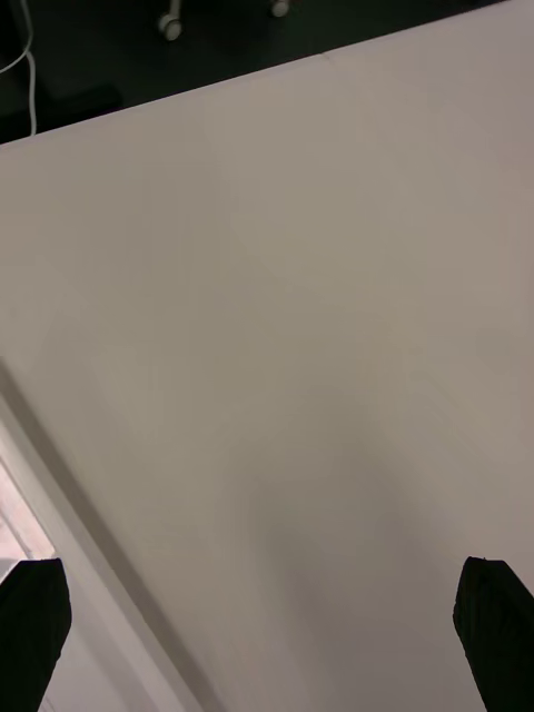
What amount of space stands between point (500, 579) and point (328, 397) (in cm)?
29.2

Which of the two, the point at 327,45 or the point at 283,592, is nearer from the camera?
the point at 283,592

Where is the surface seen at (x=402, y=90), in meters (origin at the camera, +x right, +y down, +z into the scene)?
(0.156, -0.303, 0.492)

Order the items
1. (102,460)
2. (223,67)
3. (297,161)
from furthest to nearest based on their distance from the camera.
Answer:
(223,67)
(297,161)
(102,460)

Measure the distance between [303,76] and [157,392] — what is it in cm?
37.2

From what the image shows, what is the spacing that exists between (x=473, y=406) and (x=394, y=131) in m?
0.306

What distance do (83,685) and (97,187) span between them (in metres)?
0.377

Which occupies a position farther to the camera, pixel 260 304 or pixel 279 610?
pixel 260 304

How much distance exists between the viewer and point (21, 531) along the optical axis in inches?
11.63

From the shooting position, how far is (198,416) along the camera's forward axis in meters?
0.350

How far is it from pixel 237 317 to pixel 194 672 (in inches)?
10.57

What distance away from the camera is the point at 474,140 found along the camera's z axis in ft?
1.639

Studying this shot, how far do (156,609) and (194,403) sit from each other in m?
0.151

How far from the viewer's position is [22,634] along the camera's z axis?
0.277ft

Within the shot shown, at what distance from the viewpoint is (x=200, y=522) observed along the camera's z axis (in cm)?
33.0

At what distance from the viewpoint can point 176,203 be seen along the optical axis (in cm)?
39.3

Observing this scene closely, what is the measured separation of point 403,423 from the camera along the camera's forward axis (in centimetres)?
38.9

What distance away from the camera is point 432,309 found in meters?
0.427

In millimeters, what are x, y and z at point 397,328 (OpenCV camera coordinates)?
(126, -26, 412)

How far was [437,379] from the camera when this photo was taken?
0.408m

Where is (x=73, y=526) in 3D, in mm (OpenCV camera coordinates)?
(-124, 111, 282)

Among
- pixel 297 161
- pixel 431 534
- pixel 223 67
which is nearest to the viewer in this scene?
pixel 431 534

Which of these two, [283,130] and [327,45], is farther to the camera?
[327,45]
